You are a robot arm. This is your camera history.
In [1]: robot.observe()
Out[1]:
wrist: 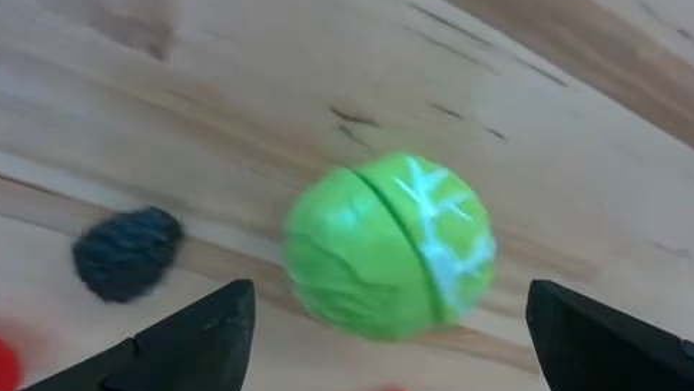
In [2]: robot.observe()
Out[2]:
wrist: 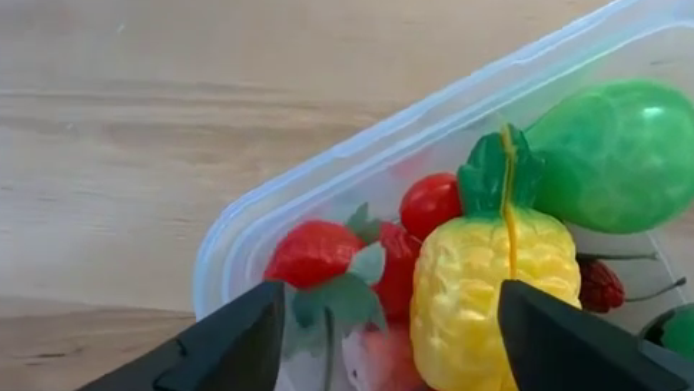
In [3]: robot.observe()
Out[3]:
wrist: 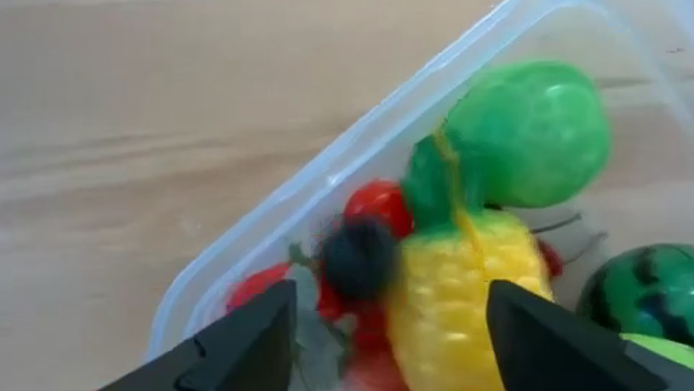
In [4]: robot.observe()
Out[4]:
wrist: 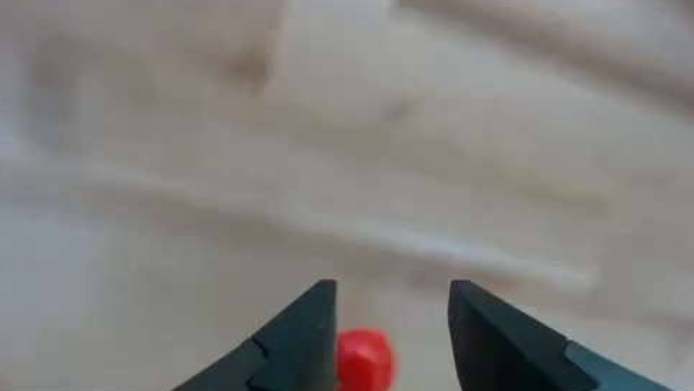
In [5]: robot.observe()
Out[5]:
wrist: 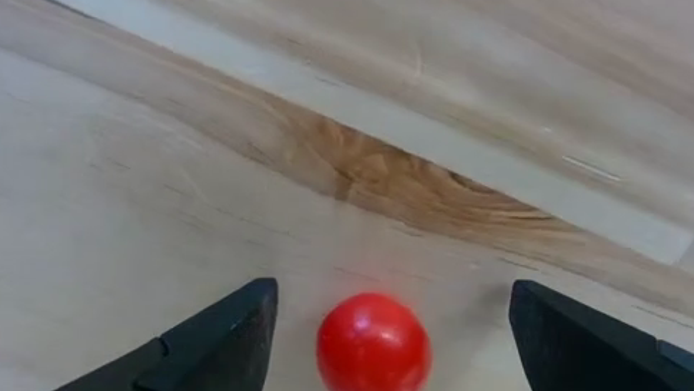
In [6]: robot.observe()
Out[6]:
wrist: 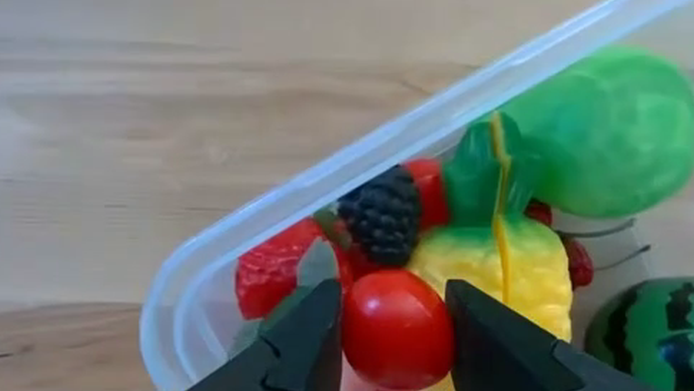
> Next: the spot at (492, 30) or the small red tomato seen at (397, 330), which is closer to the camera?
the small red tomato seen at (397, 330)
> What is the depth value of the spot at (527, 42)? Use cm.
16.3 centimeters
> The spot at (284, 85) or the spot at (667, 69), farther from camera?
the spot at (284, 85)
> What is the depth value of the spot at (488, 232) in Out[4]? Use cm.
17.9 centimeters
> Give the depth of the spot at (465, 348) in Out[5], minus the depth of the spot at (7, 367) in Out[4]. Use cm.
-3.1 centimeters
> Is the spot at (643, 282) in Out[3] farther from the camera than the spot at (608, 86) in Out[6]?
yes
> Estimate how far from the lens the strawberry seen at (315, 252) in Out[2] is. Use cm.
14.3 centimeters
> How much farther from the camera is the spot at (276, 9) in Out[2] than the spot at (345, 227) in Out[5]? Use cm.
9.9 centimeters
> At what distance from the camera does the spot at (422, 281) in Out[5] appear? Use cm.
10.5 centimeters
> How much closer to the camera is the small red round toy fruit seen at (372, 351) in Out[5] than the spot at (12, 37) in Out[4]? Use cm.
5.1 centimeters
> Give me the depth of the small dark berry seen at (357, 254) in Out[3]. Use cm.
12.3 centimeters
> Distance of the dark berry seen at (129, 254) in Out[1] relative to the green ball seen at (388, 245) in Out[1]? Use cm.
6.6 centimeters
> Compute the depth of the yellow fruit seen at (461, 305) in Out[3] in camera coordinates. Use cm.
11.6 centimeters
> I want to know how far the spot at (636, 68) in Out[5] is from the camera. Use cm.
8.9 centimeters
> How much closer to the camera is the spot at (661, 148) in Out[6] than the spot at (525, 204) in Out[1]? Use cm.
2.7 centimeters
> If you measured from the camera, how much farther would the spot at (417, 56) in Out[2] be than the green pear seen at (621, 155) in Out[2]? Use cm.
6.2 centimeters
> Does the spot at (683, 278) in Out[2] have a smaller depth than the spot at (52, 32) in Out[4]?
no
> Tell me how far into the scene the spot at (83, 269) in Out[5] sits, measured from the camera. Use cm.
10.4 centimeters
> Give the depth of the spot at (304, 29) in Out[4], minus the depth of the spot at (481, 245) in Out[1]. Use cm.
6.1 centimeters
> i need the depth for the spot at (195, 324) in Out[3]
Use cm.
16.3 centimeters
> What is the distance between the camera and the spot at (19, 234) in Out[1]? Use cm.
12.9 centimeters
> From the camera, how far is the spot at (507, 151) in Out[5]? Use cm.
9.5 centimeters
